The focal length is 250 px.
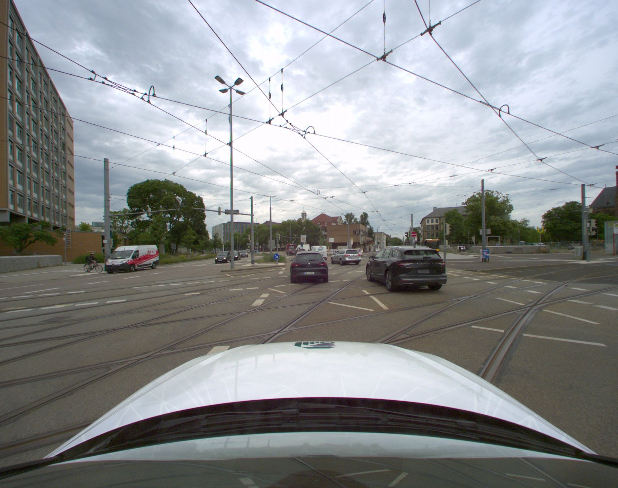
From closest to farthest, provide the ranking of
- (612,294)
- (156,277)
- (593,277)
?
(612,294) → (593,277) → (156,277)

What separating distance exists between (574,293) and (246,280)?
1234cm

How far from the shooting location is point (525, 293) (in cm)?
764

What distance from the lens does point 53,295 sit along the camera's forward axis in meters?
9.13

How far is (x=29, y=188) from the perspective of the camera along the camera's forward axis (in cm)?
4275

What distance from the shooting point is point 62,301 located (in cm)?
795

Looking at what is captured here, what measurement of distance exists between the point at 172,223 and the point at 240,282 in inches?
2781

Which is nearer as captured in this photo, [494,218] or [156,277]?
[156,277]

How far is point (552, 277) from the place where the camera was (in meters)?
11.3

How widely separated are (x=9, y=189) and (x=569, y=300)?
5755 centimetres

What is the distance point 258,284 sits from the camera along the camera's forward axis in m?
10.6

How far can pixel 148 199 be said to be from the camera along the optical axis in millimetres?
61200

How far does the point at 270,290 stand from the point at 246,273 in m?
7.40

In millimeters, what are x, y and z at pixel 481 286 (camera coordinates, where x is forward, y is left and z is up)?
(9049, -6412, -1567)

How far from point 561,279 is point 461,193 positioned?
611 inches

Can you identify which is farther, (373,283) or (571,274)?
(571,274)

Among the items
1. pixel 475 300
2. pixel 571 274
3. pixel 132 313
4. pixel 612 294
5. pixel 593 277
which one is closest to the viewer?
pixel 132 313

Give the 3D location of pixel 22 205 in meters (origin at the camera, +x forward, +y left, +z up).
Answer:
(39.93, 45.99, 6.10)

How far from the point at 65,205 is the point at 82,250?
1290 inches

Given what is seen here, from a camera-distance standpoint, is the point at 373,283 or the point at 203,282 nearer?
the point at 373,283

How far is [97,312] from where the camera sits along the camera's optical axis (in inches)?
253

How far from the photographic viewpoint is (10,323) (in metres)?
5.52

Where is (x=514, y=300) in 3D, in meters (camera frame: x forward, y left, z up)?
(6.64, -5.62, -1.53)
